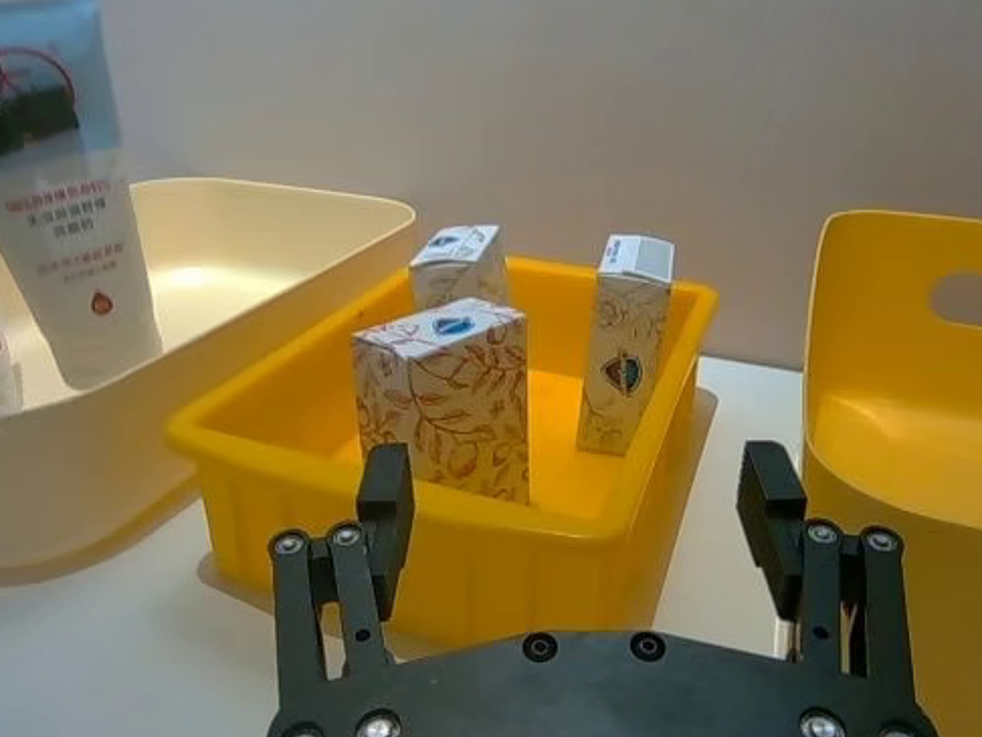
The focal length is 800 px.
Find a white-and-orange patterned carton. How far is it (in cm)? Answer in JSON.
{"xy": [437, 370], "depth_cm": 29.5}
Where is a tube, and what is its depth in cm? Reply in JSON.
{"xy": [51, 198], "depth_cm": 33.7}
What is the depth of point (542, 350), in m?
0.494
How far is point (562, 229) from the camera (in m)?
0.543
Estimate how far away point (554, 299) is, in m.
0.481
